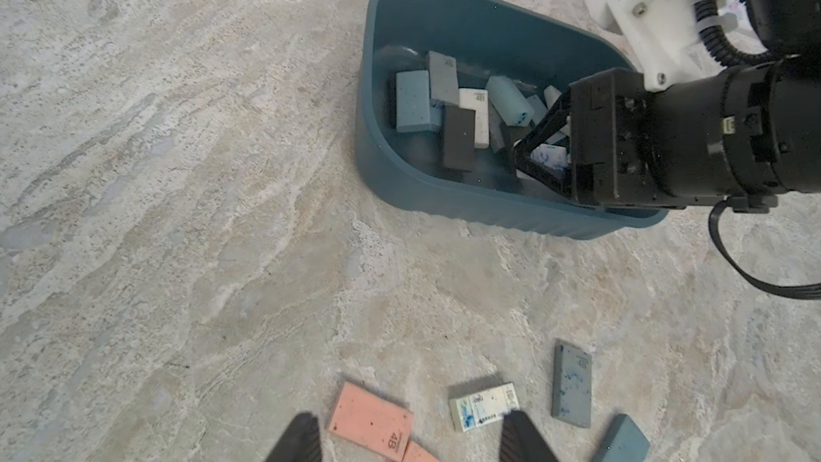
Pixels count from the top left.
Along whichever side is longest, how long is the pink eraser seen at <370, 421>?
4.5 centimeters

